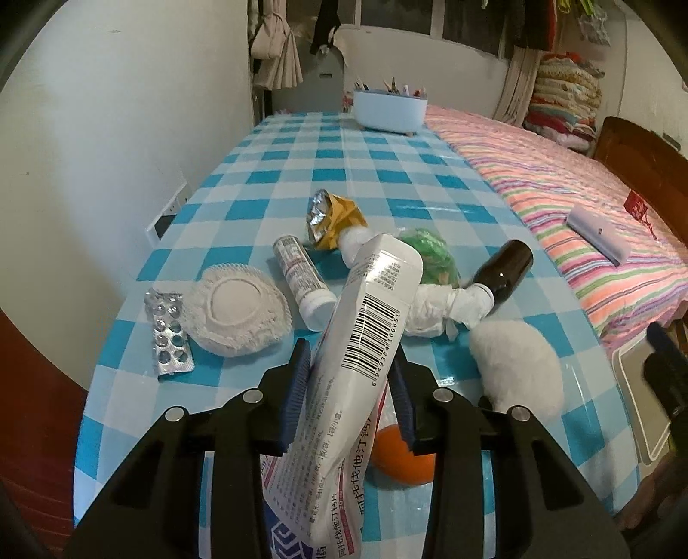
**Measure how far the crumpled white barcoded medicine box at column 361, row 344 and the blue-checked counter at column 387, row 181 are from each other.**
380 mm

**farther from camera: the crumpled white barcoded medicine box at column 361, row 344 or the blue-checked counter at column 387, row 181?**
The blue-checked counter

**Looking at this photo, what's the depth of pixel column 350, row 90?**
2018 mm

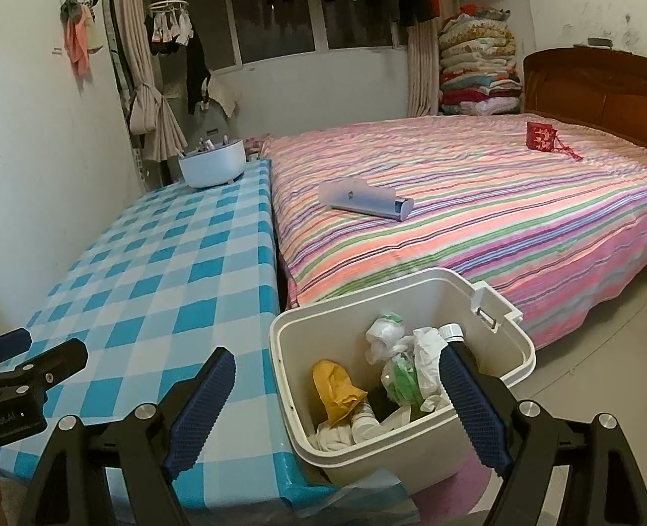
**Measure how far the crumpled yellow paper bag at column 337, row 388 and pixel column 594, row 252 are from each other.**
660 mm

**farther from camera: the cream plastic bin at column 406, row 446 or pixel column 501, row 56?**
Pixel column 501, row 56

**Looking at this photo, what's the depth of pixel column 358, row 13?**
2201 mm

